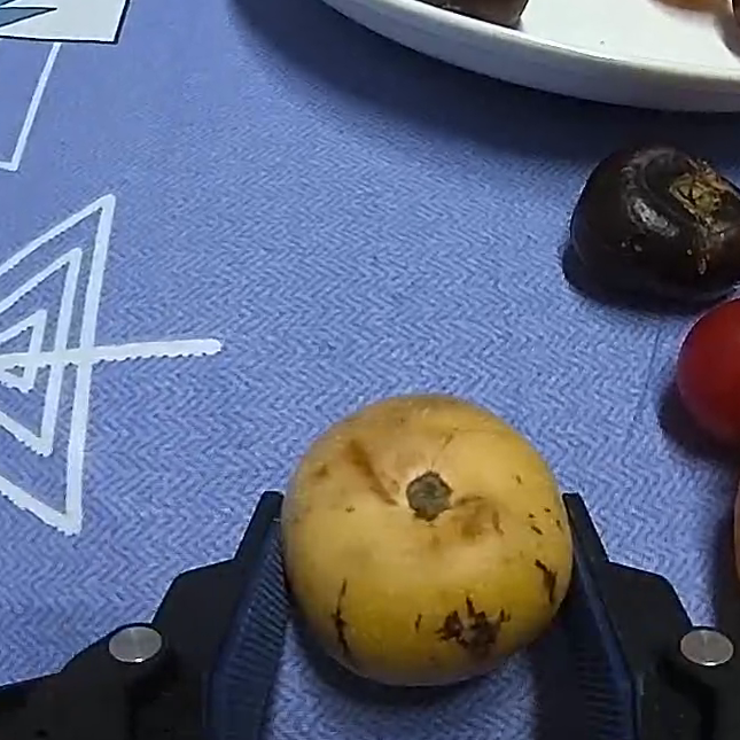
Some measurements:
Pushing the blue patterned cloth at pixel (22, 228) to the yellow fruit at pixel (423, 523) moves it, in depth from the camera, closer
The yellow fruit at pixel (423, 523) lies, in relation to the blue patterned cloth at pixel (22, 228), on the right side of it in the image.
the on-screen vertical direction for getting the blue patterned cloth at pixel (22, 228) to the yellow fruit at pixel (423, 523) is down
